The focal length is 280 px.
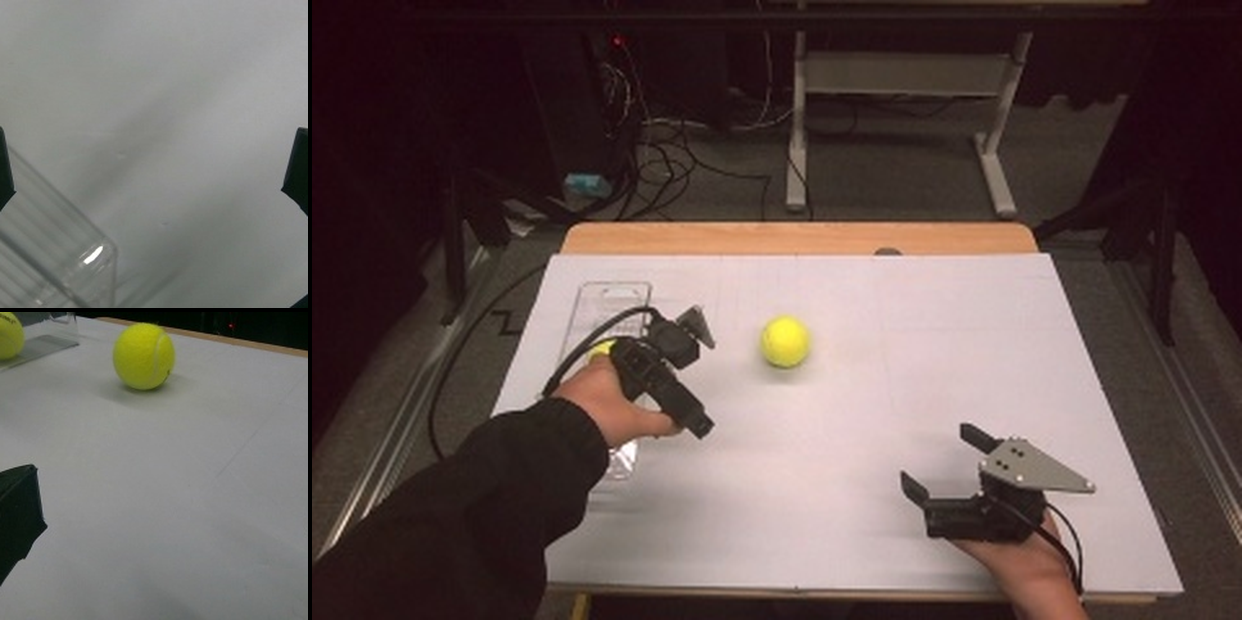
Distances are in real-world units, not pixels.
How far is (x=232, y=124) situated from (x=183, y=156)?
3.7 centimetres

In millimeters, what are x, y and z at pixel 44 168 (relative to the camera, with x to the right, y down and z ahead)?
(-71, 10, 176)

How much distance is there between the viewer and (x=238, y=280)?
0.667 ft

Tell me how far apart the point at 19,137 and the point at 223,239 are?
0.501 feet

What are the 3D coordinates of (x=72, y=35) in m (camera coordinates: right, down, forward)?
(-0.049, -0.071, 0.164)

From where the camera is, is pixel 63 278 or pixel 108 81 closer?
pixel 108 81

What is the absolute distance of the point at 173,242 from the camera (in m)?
0.19

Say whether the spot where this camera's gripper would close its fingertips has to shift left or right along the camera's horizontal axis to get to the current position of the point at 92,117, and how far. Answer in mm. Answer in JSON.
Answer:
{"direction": "left", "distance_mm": 36}

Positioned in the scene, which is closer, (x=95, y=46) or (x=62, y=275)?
(x=95, y=46)

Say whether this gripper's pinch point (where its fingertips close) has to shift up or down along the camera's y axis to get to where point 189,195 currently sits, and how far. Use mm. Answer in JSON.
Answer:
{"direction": "down", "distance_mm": 32}

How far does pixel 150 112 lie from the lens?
176 millimetres

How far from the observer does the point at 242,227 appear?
0.643 ft

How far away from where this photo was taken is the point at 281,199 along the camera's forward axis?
19.5 centimetres

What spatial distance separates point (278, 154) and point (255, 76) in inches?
2.11

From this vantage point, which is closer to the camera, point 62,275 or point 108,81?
point 108,81

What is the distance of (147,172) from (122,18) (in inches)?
3.77

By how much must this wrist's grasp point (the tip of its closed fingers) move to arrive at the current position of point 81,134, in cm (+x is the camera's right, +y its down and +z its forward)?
(-4.4, -0.8, 6.7)

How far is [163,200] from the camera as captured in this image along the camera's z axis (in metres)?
0.19

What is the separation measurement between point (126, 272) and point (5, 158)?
14.1 cm

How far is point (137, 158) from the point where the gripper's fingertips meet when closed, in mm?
74

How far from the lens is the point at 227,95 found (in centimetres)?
17.9

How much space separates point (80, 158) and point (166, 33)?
94 mm

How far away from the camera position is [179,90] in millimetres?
175

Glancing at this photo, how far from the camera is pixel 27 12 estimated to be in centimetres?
15.9

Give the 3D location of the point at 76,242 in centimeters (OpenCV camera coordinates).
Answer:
(-5.3, 6.0, 18.7)
